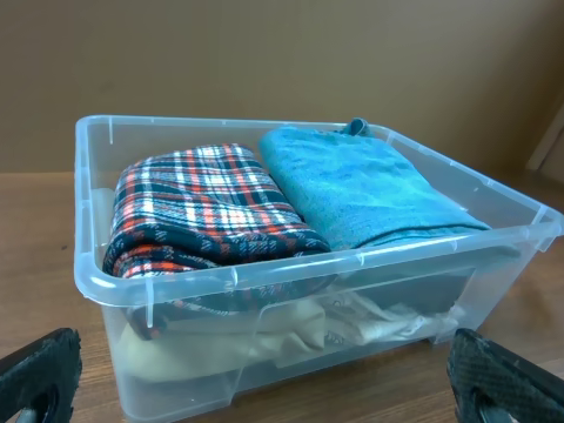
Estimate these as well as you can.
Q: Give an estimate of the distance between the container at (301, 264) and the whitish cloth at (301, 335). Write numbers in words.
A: Seven centimetres
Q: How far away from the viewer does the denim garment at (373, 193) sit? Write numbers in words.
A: Thirty-five centimetres
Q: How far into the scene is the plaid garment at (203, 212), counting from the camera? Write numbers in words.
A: Twenty-six centimetres
